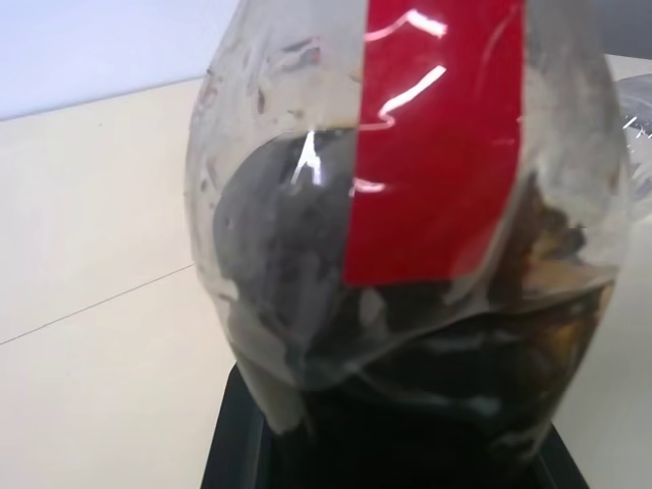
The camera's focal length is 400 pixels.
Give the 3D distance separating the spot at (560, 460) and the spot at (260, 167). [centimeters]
Approx. 11.9 centimeters.
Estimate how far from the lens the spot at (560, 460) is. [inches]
Approx. 2.4 inches.
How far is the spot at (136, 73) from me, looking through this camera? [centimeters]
Approx. 50.0 centimeters.
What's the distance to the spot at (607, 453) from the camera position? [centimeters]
Approx. 13.1 centimeters.
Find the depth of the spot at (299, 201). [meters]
Approx. 0.127 meters.
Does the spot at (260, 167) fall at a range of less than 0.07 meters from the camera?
No.
